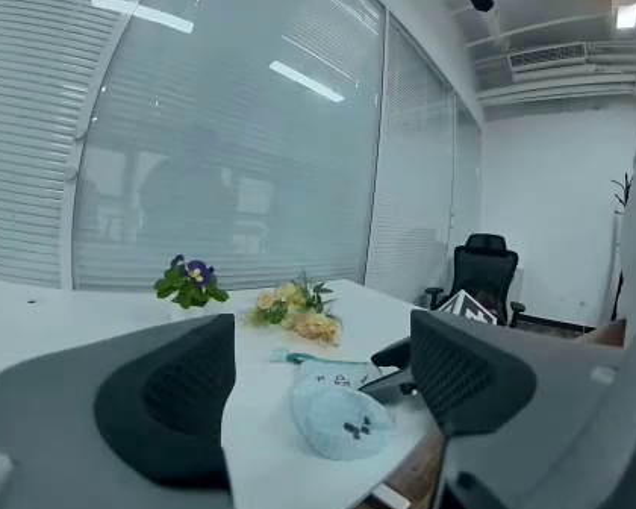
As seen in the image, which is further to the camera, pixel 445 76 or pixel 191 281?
pixel 445 76

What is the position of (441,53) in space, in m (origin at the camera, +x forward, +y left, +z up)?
(1.270, -1.039, 1.618)

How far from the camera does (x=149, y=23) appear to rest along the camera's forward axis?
334 millimetres

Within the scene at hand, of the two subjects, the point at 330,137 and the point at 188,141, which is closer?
the point at 188,141

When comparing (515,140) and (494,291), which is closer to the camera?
(494,291)

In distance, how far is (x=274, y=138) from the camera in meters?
0.675

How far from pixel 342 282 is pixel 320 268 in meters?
0.110

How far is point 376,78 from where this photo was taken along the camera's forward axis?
89.2 centimetres

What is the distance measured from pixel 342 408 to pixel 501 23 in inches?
130.12

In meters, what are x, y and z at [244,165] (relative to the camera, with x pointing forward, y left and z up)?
(0.641, 0.227, 0.262)

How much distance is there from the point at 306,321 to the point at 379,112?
100.9 cm

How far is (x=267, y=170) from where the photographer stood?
689 millimetres

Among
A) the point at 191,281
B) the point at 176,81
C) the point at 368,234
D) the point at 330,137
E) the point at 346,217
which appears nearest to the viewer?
the point at 191,281

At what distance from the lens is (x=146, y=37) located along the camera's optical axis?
348mm

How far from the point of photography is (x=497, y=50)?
1.555 metres

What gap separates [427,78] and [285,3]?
1.202 m

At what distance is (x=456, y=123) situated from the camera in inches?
63.53

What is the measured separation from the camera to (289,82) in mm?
646

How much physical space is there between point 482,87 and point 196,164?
10.970 feet

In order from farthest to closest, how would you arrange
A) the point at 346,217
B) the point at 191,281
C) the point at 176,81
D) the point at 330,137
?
the point at 346,217 > the point at 330,137 > the point at 176,81 > the point at 191,281

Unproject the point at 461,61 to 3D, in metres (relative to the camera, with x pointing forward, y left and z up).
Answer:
(1.558, -1.502, 1.925)

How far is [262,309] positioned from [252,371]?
16.3 cm

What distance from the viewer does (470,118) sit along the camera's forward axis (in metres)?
1.871
